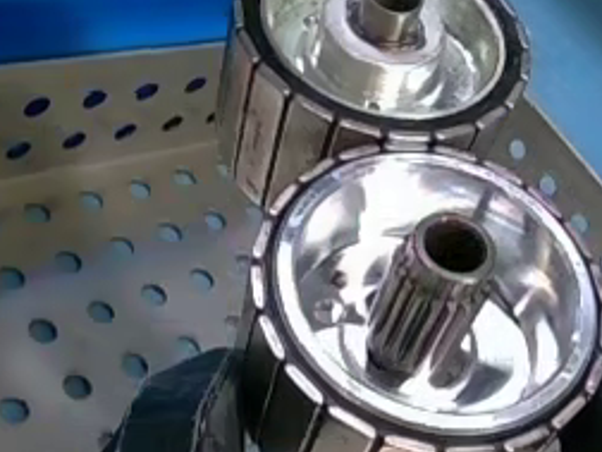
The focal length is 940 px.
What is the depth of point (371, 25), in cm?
10.5
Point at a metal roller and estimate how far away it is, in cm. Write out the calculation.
Position in the image: (369, 39)
Edges: (222, 82), (513, 14)
Size in pixels = sqrt((513 - 222)^2 + (82 - 14)^2) = 299 px
Actual size ≈ 3.7 cm
Distance = focal length * actual size / size in pixels = 940 * 3.7 / 299 = 11.6 cm
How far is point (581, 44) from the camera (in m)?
0.389
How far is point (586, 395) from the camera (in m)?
0.084
